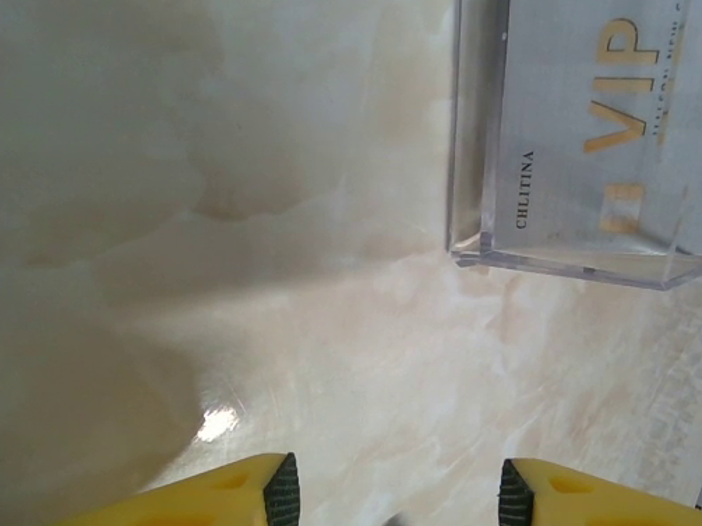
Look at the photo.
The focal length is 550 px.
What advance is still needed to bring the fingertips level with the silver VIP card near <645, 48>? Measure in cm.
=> 5.1 cm.
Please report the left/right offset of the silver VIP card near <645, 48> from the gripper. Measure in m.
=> Right: 0.049 m.
